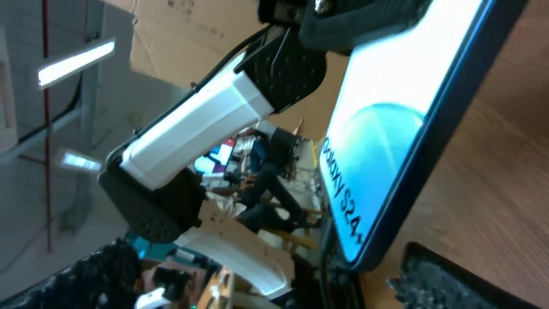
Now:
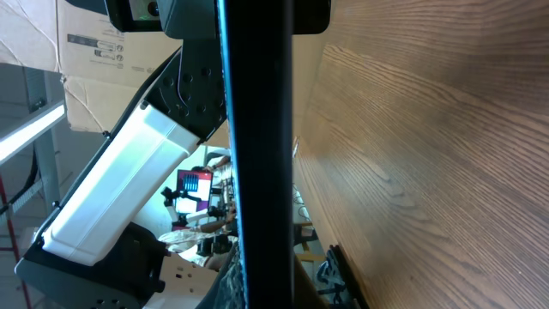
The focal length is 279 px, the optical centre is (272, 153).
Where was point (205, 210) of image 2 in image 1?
[221, 174]
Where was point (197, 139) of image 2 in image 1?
[272, 110]
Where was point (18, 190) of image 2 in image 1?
[59, 112]
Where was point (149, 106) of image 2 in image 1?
[242, 72]
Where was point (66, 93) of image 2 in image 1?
[134, 34]
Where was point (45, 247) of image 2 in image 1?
[122, 165]
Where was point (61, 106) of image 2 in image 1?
[112, 43]
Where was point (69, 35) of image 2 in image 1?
out of view
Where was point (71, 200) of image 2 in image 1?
[149, 132]
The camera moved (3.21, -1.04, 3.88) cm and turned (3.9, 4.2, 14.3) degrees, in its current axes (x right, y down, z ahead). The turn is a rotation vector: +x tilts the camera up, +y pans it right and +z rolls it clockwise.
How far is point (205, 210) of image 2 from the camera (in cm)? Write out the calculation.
Same point in image 1: (221, 174)
Lens distortion: small
Without the rotation = (221, 174) rotated by (-3.9, -4.2, -14.3) degrees = (209, 208)
Disparity in x = 209 - 205 = 4 px, too small to triangulate
Depth ≈ 264.7 cm
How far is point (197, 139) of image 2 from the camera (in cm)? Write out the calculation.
Same point in image 1: (272, 110)
Lens distortion: small
Without the rotation = (272, 110) rotated by (-3.9, -4.2, -14.3) degrees = (244, 133)
Disparity in x = 244 - 197 = 47 px
Pixels from centre = 244 - 272 = -28 px
Depth = (focal length × move right - pixels from centre × move ahead) / disparity = (279 × 3.21 - (-28) × 3.88) / 47 = (895.59 - (-108.64)) / 47 = 1004.23 / 47 = 21.4 cm
